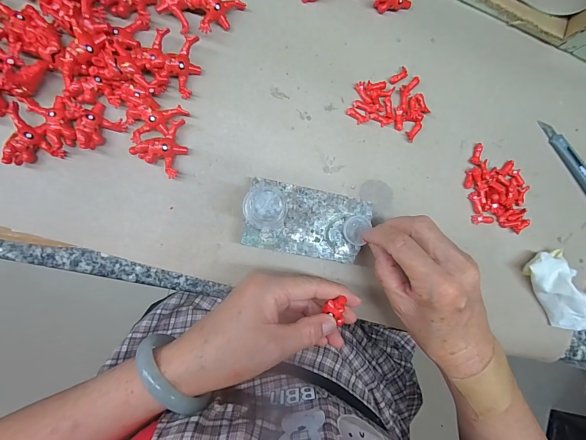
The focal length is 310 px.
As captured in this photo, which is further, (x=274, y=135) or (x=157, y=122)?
(x=274, y=135)

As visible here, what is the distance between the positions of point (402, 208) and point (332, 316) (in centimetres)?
13.2

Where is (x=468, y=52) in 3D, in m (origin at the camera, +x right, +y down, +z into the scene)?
(0.190, -0.181, 0.323)

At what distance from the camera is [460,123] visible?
1.033 feet

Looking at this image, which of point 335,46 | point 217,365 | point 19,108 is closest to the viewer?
point 217,365

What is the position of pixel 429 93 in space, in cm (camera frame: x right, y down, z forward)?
(14.0, -12.9, 30.8)

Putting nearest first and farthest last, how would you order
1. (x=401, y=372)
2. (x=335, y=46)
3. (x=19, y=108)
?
(x=19, y=108) < (x=335, y=46) < (x=401, y=372)

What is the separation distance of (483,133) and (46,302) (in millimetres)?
1523

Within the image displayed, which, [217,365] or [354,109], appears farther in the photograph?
[354,109]

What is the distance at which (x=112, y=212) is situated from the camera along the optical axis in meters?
0.267

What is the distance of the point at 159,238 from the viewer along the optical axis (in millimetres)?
267

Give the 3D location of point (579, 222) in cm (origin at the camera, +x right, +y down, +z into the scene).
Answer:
(32.1, 0.2, 33.1)

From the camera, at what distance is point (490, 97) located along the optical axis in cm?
32.2

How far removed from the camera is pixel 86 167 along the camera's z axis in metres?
0.268

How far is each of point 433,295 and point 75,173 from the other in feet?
0.987

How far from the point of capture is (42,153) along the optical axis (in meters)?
0.261

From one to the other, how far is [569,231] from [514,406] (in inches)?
8.19

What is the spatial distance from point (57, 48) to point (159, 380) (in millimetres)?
261

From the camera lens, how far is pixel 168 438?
0.641ft

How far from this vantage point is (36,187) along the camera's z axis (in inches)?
10.17

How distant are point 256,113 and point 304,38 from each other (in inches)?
3.49

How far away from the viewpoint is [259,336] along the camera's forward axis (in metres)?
0.213
